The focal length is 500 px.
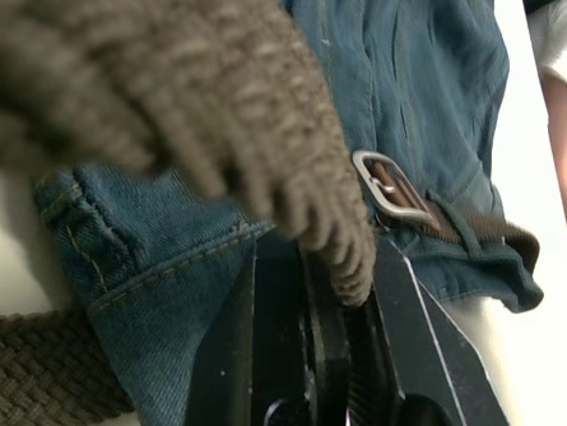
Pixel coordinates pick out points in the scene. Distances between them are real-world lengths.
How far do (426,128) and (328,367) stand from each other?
0.285 meters

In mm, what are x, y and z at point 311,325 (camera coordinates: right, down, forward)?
(4, 14, 63)

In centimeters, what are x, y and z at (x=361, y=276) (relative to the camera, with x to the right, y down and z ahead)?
(1.0, 0.8, 6.4)

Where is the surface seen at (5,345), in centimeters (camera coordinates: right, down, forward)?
(-6.9, 3.3, 12.5)

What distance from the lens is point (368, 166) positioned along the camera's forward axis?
0.817 ft

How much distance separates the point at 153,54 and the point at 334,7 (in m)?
0.222

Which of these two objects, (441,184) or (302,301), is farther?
(441,184)

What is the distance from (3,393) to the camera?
0.395 ft

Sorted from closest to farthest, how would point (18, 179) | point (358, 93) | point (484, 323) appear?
point (18, 179) < point (358, 93) < point (484, 323)

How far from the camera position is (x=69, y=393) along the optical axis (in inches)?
5.16

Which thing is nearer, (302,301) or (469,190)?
(302,301)

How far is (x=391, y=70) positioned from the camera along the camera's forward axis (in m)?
0.311

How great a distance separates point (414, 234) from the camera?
251 mm

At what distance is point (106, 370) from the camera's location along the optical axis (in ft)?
0.458

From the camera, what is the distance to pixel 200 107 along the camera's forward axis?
56 mm

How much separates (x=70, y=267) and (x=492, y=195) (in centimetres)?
31.6

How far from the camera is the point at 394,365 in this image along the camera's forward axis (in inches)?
2.32

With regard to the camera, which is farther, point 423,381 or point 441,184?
point 441,184

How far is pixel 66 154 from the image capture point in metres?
0.049

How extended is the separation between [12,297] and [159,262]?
0.038m

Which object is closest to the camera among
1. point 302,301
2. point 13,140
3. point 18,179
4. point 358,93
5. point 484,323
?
point 13,140

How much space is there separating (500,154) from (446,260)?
195 mm
